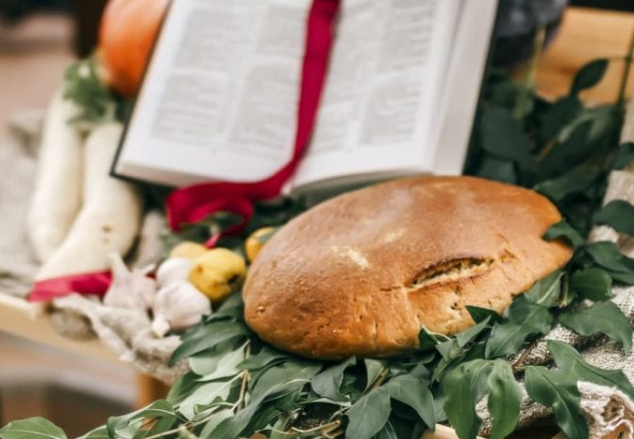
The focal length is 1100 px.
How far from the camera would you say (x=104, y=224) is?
87cm

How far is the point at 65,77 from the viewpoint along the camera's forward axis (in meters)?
1.06

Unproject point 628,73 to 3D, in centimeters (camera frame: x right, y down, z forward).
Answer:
(27, -13, 97)

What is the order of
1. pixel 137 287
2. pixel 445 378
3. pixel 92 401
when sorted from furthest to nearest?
1. pixel 92 401
2. pixel 137 287
3. pixel 445 378

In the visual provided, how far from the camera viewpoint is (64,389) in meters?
1.76

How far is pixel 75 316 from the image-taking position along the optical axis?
0.80 meters

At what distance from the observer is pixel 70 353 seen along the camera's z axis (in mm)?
1869

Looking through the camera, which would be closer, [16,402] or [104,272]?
[104,272]

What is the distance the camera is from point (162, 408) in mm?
605

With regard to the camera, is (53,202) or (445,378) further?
(53,202)

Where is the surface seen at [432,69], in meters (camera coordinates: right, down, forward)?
(0.09, -0.11, 0.83)

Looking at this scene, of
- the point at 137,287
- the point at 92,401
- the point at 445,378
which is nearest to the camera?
the point at 445,378

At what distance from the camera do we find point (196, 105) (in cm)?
90

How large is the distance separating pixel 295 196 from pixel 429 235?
0.72ft

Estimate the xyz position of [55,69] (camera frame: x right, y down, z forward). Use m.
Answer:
(-0.54, -0.31, 2.29)

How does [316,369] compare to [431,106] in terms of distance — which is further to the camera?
[431,106]

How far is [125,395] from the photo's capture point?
1.69 m

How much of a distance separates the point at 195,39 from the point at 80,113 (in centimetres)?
17

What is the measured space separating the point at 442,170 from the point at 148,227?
247 millimetres

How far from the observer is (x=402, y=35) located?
2.84ft

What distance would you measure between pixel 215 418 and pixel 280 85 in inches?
14.4

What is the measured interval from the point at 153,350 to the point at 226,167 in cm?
20

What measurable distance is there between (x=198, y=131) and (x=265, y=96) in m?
0.06
